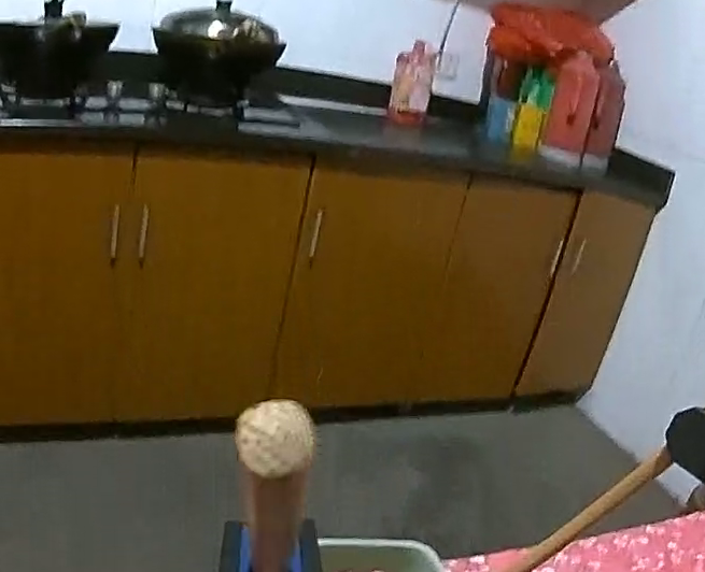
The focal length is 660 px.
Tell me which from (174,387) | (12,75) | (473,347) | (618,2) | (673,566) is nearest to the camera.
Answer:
(673,566)

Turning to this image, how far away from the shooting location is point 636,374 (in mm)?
1993

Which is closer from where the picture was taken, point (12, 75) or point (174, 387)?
point (12, 75)

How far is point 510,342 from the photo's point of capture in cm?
189.0

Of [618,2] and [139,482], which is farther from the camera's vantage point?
[618,2]

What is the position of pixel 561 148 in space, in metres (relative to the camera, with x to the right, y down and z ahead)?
(0.642, -0.431, 1.939)

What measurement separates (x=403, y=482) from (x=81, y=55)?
4.152 ft

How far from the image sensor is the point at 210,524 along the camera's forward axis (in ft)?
4.31

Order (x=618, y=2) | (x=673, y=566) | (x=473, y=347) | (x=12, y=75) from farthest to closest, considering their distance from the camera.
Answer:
(x=618, y=2) → (x=473, y=347) → (x=12, y=75) → (x=673, y=566)

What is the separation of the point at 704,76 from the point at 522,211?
79.3cm

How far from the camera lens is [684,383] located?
5.984 ft

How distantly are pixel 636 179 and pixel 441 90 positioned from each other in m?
0.69

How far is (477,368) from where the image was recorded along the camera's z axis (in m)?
1.88

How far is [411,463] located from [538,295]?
1.991 ft

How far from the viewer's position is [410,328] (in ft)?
5.62

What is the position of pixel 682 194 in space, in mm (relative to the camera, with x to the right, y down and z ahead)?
(1022, -310, 1857)

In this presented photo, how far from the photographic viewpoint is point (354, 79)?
6.401 feet

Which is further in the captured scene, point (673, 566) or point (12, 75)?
point (12, 75)

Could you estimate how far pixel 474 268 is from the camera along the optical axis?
5.613ft

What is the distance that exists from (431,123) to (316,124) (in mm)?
563

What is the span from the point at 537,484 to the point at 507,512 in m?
0.19

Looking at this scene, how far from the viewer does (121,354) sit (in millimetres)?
1402

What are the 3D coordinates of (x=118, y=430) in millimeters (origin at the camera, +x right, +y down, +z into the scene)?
(-572, 350, 1527)
